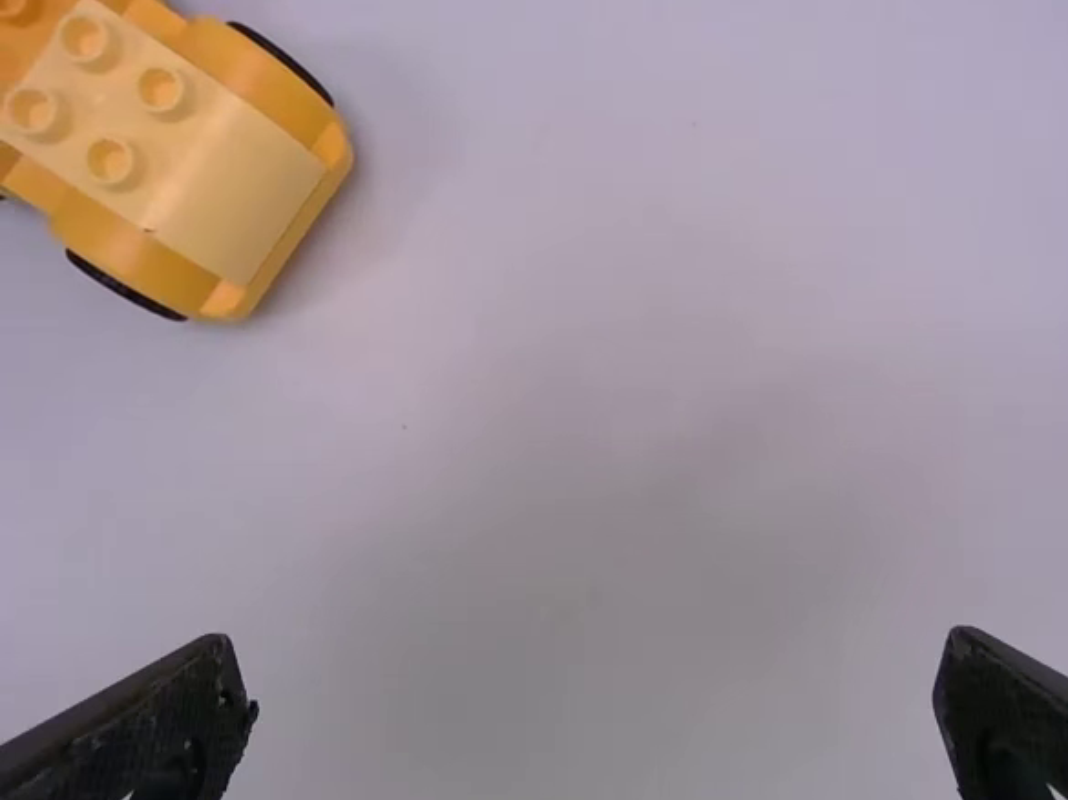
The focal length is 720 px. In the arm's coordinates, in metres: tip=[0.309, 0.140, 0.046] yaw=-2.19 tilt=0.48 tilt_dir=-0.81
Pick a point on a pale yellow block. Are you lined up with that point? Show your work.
Pale yellow block: at (112, 110)
Going straight down, the gripper lands at: (560, 559)
Gap right in the image ≈ -0.084 m
Gap up in the image ≈ 0.092 m
Image right, in the arm's axes = (cos(yaw), sin(yaw)) = (cos(-2.19), sin(-2.19)) = (-0.580, -0.814)
Image up, in the arm's axes = (-sin(yaw), cos(yaw)) = (0.814, -0.580)
Move = gap right × image right + gap up × image up = -0.084 × (-0.580, -0.814) + 0.092 × (0.814, -0.580) = (0.124, 0.015) m
Goal = tip + move = (0.309, 0.140) + (0.124, 0.015) = (0.433, 0.155) m
Length of the move = √(0.124² + 0.015²) = 0.125 m
Lined up (within 0.02 m)? 0.125 ≥ 0.02, so no
